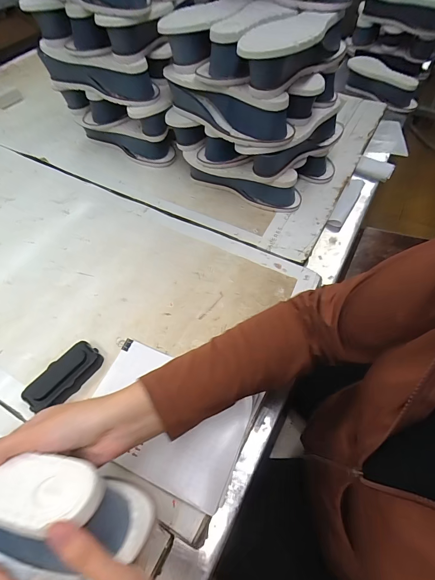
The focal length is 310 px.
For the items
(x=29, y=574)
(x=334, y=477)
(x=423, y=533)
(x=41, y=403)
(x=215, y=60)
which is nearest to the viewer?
(x=423, y=533)

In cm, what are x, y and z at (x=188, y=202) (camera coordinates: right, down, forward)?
(-6.3, -19.0, 67.6)

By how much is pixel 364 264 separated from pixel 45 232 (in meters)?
0.811

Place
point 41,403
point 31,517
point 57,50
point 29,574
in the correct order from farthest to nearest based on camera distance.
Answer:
point 57,50 > point 41,403 > point 29,574 > point 31,517

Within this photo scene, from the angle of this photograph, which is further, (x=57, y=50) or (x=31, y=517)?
(x=57, y=50)

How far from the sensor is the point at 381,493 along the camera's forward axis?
234 mm

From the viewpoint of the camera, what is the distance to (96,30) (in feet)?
1.825

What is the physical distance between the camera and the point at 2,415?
0.430m

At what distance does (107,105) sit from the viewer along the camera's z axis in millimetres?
658

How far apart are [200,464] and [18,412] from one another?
0.262 m

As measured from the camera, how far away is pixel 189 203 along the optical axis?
2.216 feet

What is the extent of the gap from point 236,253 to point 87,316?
282 mm

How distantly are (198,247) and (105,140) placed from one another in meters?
0.431

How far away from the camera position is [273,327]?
0.359 metres

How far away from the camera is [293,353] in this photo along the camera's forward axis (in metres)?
0.354

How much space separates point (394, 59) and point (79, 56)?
90.9 cm

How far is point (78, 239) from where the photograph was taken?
615 mm

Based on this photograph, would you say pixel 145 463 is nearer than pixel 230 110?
Yes

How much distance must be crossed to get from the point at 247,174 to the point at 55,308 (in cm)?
43.1

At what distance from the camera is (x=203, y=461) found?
38.5 cm

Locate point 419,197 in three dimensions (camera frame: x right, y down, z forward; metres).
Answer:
(1.124, -0.512, 1.735)

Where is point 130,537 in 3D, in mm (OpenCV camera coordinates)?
(-72, 205, 259)

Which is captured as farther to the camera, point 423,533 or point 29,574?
point 29,574
